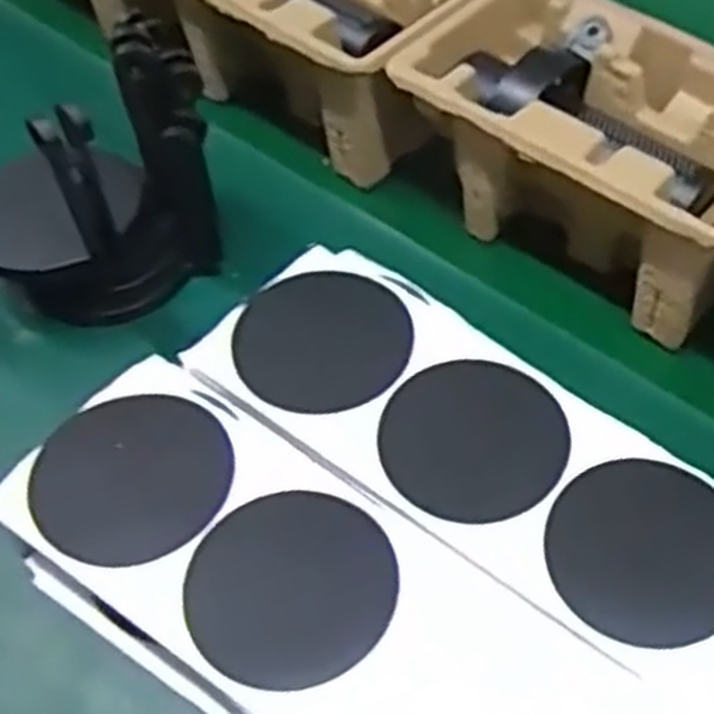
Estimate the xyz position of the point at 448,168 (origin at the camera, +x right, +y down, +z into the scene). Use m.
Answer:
(0.061, -0.125, 0.663)

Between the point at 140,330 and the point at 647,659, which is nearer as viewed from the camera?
the point at 647,659

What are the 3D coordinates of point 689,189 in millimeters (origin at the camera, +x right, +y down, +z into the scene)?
(185, -94, 545)

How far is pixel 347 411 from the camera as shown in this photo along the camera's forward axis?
519mm

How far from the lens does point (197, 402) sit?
1.754ft

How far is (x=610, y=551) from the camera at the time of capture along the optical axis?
45.9 centimetres

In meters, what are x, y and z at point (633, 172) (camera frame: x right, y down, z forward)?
(0.146, -0.097, 0.519)

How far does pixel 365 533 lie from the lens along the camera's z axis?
1.571 feet

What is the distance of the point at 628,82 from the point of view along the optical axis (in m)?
0.583

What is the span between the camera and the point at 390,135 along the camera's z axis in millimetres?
666

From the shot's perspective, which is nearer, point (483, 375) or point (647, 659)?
point (647, 659)

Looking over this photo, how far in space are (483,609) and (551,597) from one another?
1.23 inches

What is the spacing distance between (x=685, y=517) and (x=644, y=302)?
0.146 m

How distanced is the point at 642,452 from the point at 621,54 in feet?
0.825

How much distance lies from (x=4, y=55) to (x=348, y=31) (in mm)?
296

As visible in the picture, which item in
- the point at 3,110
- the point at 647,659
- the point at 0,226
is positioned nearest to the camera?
the point at 647,659

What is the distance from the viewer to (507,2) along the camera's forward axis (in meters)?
0.624

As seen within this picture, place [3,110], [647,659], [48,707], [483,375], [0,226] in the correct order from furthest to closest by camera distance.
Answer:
[3,110]
[0,226]
[483,375]
[48,707]
[647,659]

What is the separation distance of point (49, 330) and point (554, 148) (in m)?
0.307

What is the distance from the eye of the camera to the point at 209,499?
0.495 metres

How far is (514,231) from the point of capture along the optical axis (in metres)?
0.647

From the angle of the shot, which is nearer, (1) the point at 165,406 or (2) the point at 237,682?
(2) the point at 237,682

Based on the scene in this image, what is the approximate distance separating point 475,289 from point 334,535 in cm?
19.7
